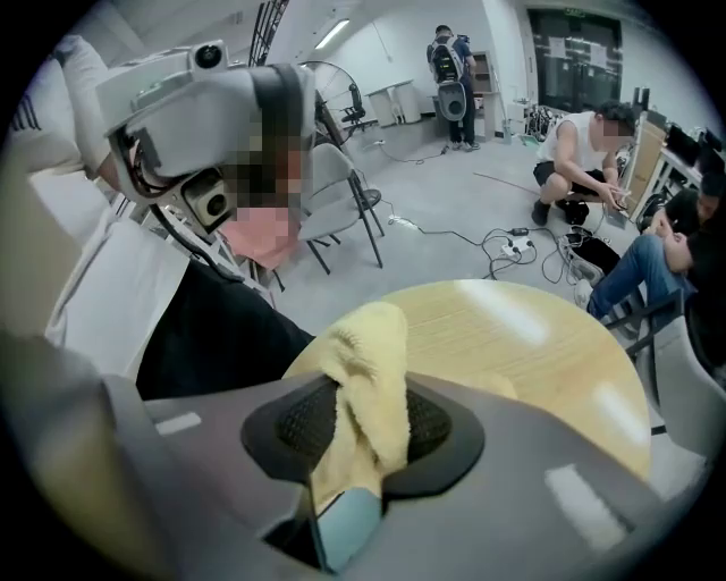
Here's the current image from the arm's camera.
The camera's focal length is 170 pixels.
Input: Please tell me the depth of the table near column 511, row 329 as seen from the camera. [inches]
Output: It's 7.0in away.
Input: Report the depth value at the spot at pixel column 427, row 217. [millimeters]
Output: I'd say 1411mm.
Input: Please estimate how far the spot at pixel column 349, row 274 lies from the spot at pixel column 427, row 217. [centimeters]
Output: Approximately 84.6cm.
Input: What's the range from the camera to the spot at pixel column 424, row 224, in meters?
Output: Maybe 1.379m.
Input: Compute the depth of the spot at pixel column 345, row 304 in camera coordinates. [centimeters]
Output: Approximately 124.7cm.
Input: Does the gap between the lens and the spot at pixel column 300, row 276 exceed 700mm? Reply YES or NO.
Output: YES
